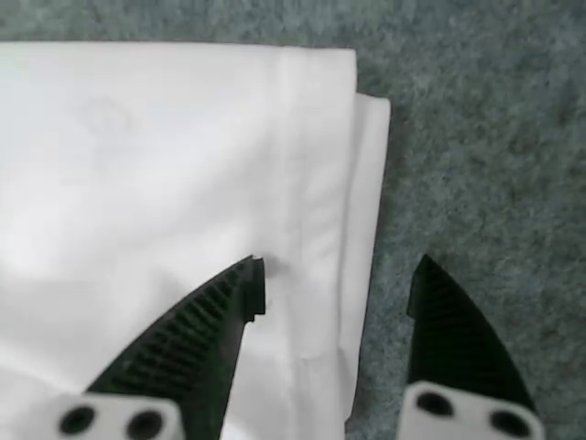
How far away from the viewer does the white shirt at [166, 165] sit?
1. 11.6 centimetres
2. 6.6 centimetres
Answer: 1.
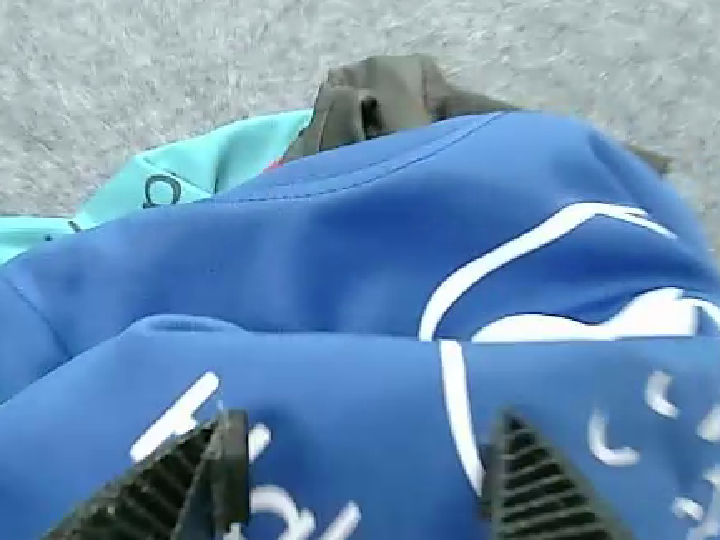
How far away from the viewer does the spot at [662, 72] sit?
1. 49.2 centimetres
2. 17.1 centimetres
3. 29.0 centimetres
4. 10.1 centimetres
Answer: 3.
